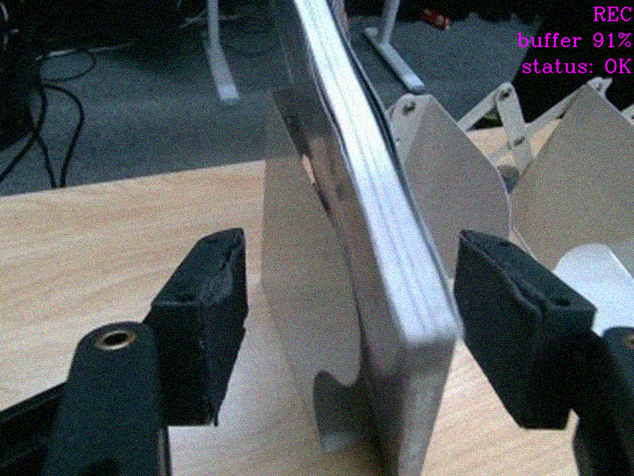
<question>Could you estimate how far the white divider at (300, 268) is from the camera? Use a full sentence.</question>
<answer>The estimated depth of the white divider at (300, 268) from the camera is 229 millimeters.</answer>
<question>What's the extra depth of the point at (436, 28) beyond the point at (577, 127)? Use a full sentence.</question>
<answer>Depth-wise, the point at (436, 28) exceeds the point at (577, 127) by 1817 millimeters.</answer>
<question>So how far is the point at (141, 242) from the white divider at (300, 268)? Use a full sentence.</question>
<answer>The direct distance between the point at (141, 242) and the white divider at (300, 268) works out to 182 millimeters.</answer>
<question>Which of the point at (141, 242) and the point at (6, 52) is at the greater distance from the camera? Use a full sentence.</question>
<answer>Comparing the point at (141, 242) with the point at (6, 52), the object at greater depth is the point at (6, 52).</answer>
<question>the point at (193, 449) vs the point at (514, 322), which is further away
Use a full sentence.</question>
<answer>When the point at (193, 449) and the point at (514, 322) are compared by camera distance, the farther is the point at (193, 449).</answer>
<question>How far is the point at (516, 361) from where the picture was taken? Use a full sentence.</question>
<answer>The camera is separated from the point at (516, 361) by 78 millimeters.</answer>
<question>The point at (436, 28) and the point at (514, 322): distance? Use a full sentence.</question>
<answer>The direct distance between the point at (436, 28) and the point at (514, 322) works out to 2371 millimeters.</answer>
